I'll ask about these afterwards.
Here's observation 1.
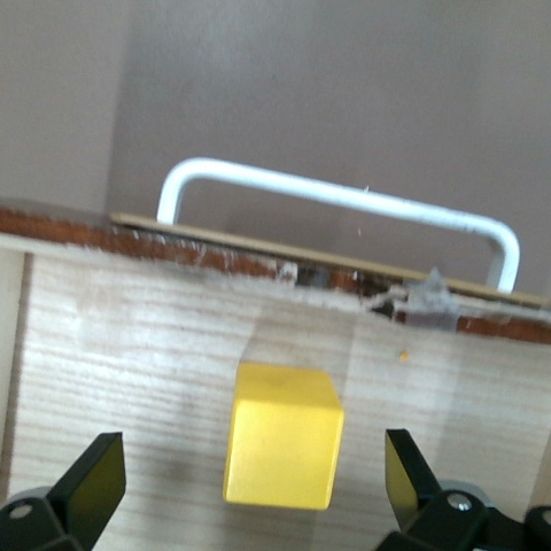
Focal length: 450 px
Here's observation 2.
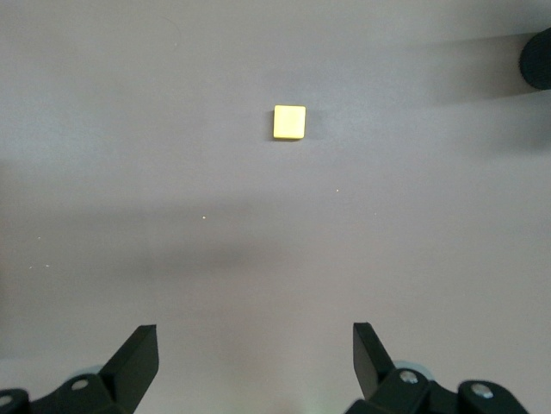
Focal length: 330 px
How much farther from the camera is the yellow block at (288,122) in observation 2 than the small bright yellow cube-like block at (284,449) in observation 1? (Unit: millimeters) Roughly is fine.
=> 353
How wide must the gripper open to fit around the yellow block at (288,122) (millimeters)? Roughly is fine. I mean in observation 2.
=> 51
